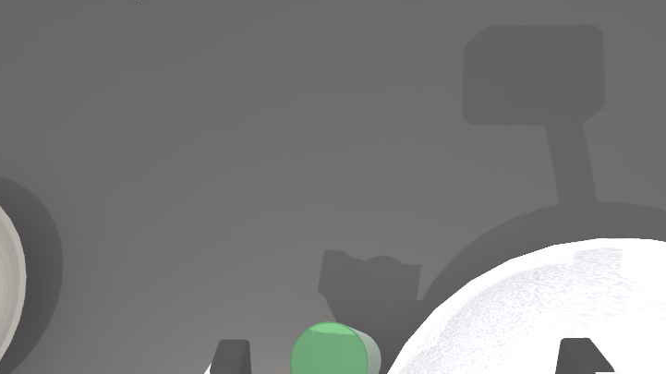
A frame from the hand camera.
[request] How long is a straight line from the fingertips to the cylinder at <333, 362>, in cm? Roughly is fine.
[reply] 2 cm
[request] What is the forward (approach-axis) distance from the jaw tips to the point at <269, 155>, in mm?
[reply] 123 mm
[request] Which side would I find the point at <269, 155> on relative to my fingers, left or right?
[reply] left
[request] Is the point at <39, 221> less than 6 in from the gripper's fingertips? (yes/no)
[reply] no
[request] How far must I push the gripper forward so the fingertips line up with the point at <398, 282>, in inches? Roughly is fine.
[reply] 3 in
